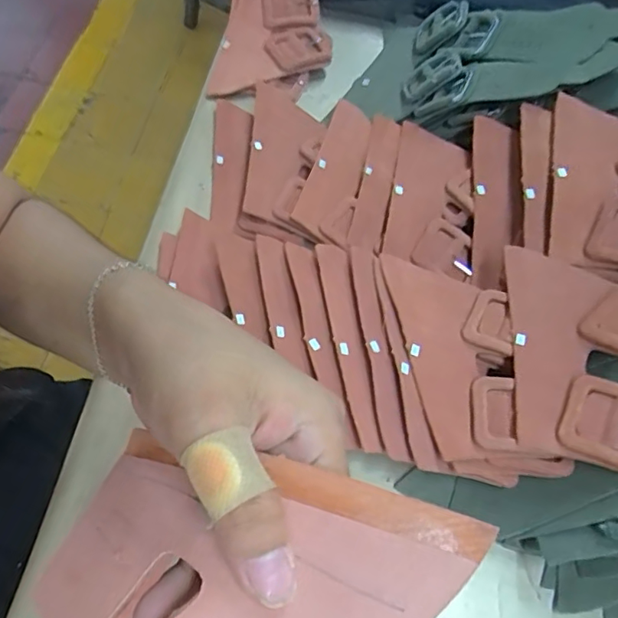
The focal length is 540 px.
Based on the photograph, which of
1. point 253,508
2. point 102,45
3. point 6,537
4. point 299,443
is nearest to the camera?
point 253,508

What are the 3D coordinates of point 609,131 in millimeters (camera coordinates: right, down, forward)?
(212, -123, 425)

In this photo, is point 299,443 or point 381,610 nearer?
point 381,610

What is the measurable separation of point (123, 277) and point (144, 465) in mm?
79

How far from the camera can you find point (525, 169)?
42.2 cm

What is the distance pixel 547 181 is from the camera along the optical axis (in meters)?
0.41

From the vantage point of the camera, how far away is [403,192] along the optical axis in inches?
17.18

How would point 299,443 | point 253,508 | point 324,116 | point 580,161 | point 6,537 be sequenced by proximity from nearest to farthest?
point 253,508 → point 299,443 → point 6,537 → point 580,161 → point 324,116

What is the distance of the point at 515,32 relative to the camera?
1.658 ft

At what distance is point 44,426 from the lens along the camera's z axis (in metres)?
0.41

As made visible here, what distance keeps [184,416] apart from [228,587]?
0.06 metres

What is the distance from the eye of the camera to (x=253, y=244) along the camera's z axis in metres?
0.38

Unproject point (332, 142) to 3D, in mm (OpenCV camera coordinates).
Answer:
(17, -136, 469)

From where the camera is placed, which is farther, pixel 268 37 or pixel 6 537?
pixel 268 37

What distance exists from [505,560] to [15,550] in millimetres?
328

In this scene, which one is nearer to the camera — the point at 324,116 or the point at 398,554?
the point at 398,554

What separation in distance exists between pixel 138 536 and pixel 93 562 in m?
0.02

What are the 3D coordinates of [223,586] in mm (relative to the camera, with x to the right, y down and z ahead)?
(-27, 86, 157)

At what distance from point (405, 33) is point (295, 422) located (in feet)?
1.64

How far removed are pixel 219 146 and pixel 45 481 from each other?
0.31 metres

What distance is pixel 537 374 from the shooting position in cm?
33.0

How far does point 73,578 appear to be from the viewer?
0.581ft

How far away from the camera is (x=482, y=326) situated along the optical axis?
356 mm
